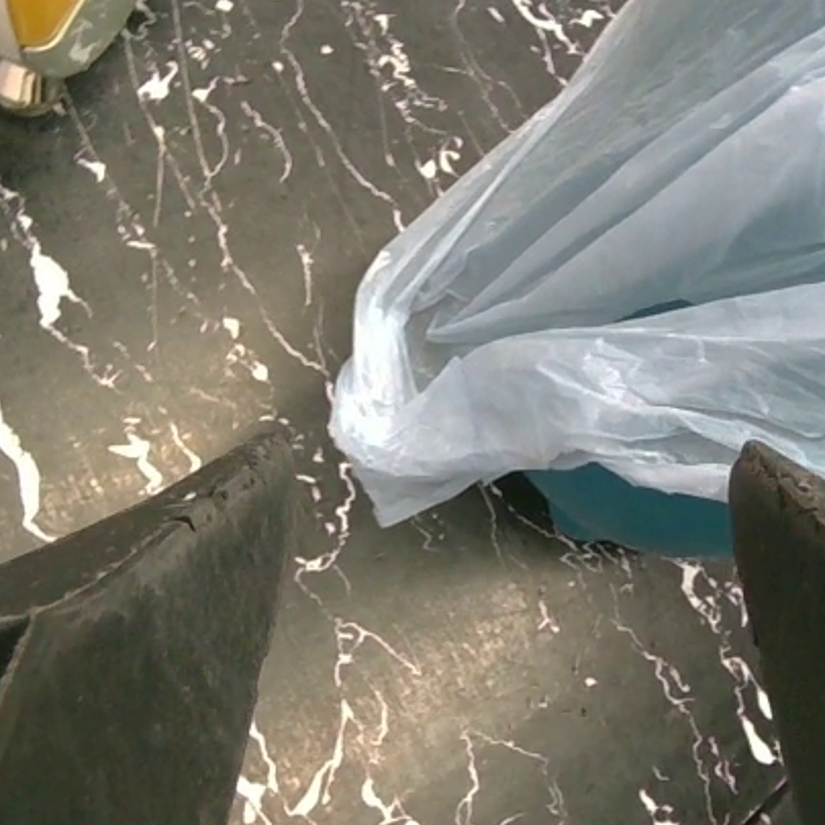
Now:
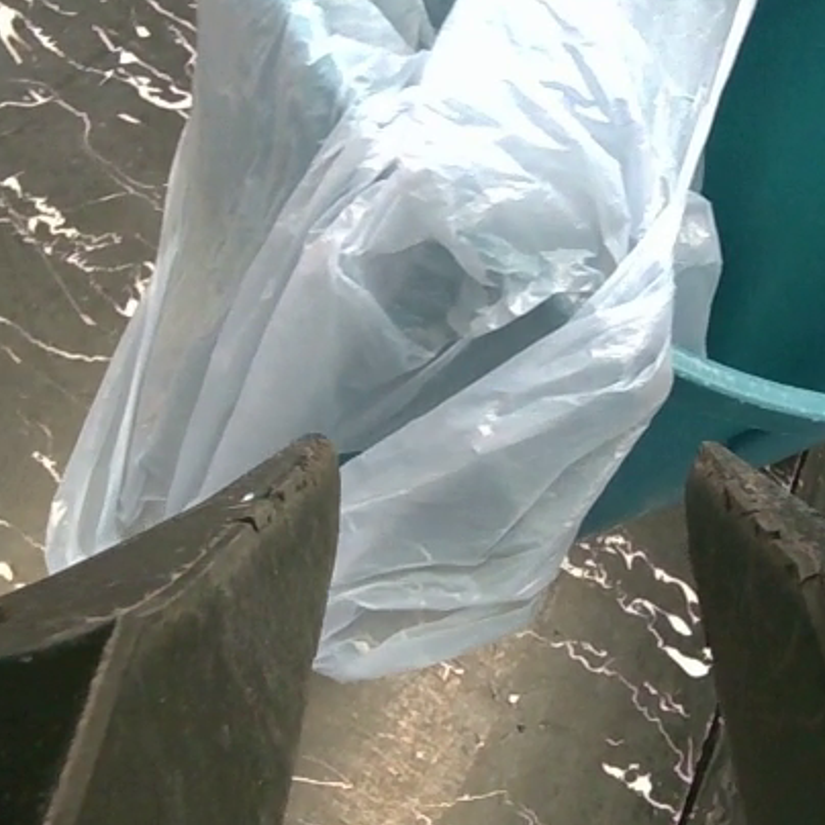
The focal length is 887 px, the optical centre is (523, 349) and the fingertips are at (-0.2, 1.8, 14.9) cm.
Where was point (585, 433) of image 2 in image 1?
out of view
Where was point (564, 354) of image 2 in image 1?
out of view
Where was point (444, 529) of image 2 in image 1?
[795, 391]
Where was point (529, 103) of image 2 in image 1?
out of view
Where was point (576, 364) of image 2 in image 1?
out of view
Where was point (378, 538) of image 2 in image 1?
[725, 376]
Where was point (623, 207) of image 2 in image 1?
out of view
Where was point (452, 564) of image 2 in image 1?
[785, 427]
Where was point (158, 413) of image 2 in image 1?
[508, 216]
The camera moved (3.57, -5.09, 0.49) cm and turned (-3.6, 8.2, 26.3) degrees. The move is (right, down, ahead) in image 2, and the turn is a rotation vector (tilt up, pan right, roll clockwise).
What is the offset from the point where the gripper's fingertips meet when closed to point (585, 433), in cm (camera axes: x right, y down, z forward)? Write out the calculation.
Same point in image 1: out of view, so can't triangulate
Estimated depth ≈ 15.0 cm
Right of the camera = (x − centre x) × depth / focal length = (585 − 523) × 15.0 / 887 = 1.0 cm
Down from the camera = (y − centre y) × depth / focal length = (433 − 349) × 15.0 / 887 = 1.4 cm
From the fingertips = (right, down, depth) − fingertips = (1.0, 1.4, 15.0) − (-0.2, 1.8, 14.9) = (1.2, -0.4, 0.1) cm
Is that point where the fingertips would close? yes
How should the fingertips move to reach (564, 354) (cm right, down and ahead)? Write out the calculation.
Same point in image 1: out of view, so can't triangulate
Estimated depth ≈ 14.8 cm
Right of the camera = (x − centre x) × depth / focal length = (564 − 523) × 14.8 / 887 = 0.7 cm
Down from the camera = (y − centre y) × depth / focal length = (354 − 349) × 14.8 / 887 = 0.1 cm
From the fingertips = (right, down, depth) − fingertips = (0.7, 0.1, 14.8) − (-0.2, 1.8, 14.9) = (0.9, -1.7, -0.1) cm
Is that point where the fingertips would close? maybe
